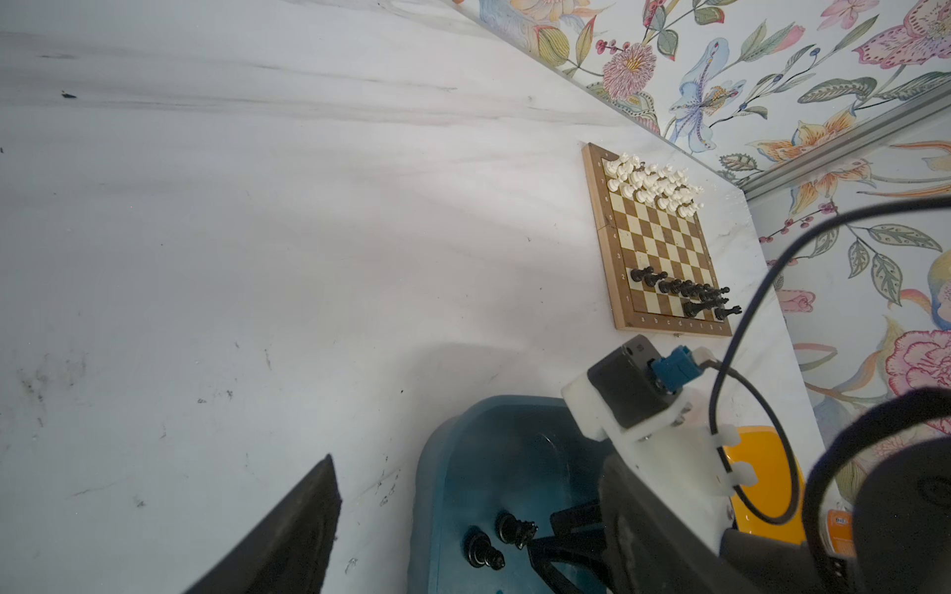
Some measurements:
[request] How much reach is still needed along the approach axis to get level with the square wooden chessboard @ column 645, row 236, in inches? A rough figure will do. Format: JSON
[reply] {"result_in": 14}
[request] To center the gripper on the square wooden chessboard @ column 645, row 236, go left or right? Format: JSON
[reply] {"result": "right"}
